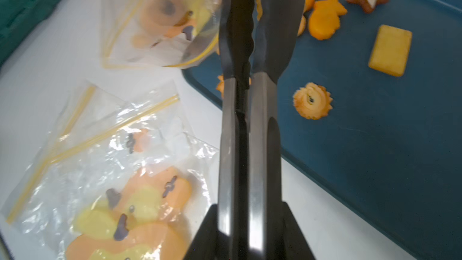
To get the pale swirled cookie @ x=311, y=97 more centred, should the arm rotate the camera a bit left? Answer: No.
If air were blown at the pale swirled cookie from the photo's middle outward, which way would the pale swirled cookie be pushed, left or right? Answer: Right.
